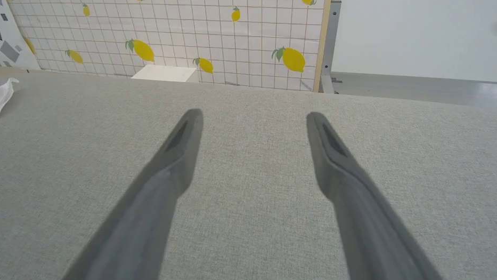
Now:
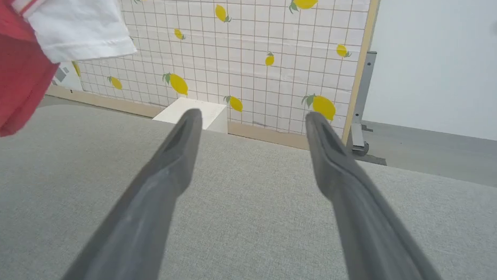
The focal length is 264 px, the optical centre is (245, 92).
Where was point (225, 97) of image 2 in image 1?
[194, 60]
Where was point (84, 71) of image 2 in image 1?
[38, 47]
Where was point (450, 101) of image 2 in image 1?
[411, 44]
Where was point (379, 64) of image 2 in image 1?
[344, 14]
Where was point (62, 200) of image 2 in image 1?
[19, 153]
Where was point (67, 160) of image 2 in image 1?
[22, 118]
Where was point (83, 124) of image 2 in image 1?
[38, 86]
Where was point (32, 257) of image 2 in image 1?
out of view
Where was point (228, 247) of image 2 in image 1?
[202, 172]
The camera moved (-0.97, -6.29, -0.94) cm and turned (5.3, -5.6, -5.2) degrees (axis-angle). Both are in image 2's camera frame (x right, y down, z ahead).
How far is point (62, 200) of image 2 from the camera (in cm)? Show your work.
Match in image 1: (19, 153)
Lens distortion: too large to triangulate
Depth by eye: about 35.1 cm
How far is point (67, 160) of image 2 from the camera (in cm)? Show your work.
Match in image 1: (22, 118)
Lens distortion: too large to triangulate
Depth by eye: about 42.7 cm
